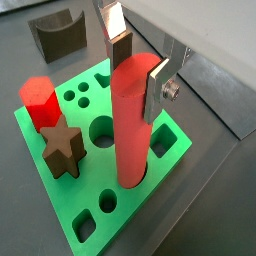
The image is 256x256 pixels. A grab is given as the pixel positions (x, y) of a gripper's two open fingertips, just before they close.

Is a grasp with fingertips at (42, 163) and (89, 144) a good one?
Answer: Yes

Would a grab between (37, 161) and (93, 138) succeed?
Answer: Yes

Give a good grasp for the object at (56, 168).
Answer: [[39, 166], [89, 137]]

